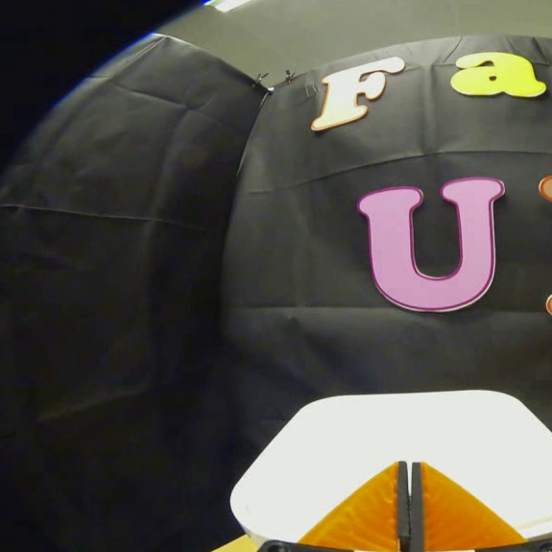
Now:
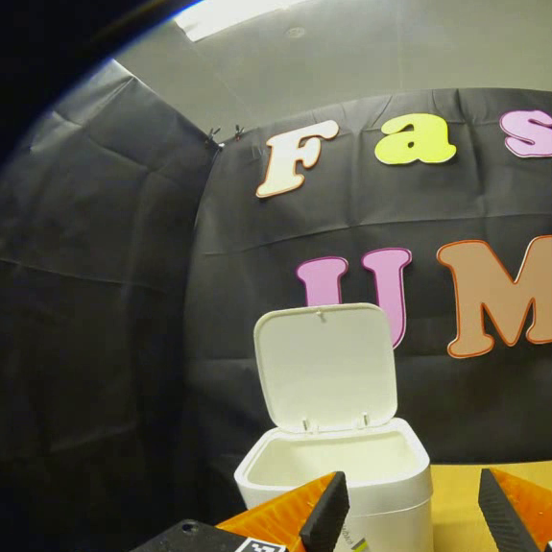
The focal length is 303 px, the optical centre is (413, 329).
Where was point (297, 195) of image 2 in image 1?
[359, 125]
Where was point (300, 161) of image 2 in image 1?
[361, 94]
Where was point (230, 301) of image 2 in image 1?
[278, 242]
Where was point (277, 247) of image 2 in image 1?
[336, 179]
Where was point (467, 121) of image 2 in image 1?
[551, 64]
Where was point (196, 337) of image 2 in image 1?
[235, 284]
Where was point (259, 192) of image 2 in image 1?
[315, 125]
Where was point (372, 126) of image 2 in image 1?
[444, 61]
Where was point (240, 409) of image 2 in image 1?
[282, 366]
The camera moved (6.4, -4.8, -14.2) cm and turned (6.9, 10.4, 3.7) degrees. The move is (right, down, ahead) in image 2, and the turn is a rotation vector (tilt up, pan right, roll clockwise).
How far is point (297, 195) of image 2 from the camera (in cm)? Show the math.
Match in image 1: (359, 125)
Lens distortion: too large to triangulate
Estimated depth ≈ 75.4 cm
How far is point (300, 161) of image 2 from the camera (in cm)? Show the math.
Match in image 1: (361, 94)
Lens distortion: too large to triangulate
Estimated depth ≈ 75.4 cm
